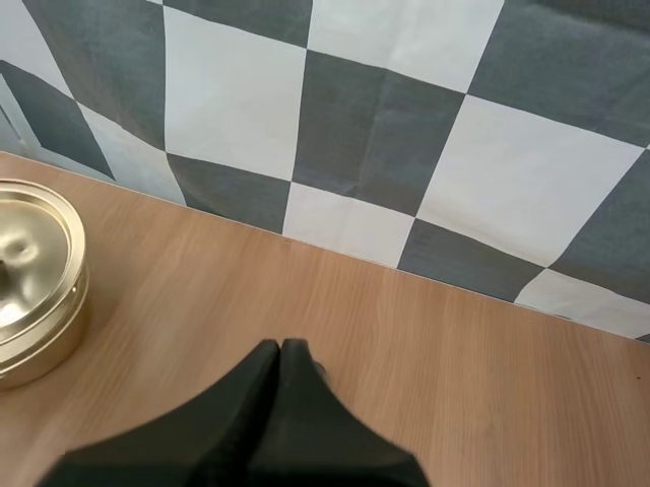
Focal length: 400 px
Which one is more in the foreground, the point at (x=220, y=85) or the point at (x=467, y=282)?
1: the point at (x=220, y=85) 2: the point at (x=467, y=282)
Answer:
1
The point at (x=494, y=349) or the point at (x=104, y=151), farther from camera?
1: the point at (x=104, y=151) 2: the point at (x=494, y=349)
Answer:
1
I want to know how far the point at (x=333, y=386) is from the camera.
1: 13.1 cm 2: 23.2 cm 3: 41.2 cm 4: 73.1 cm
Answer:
3
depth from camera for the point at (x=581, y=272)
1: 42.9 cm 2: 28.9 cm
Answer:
1
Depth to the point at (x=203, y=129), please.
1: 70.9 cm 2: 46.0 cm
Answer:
2
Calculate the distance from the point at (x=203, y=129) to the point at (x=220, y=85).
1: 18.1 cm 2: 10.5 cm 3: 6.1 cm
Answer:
3
